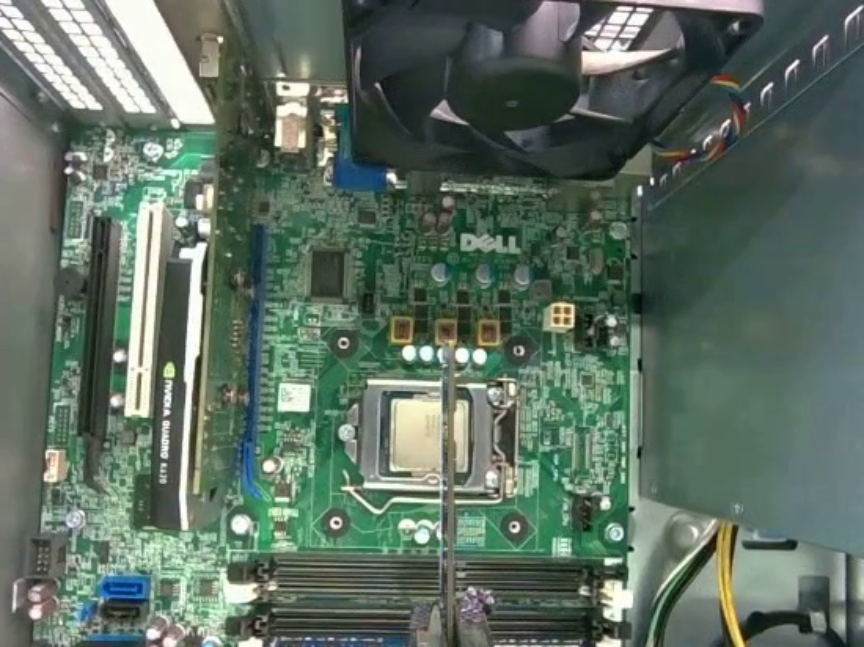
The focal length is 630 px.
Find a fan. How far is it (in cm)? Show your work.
Location: (490, 87)
Endpoints: (351, 89), (699, 89)
Apparent size = 699 - 351 = 348 px
True size ≈ 9.5 cm
Distance = focal length · true size / apparent size = 630 · 9.5 / 348 = 17.2 cm
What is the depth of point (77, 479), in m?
0.252
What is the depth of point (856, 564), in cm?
27.7
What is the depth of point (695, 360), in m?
0.234
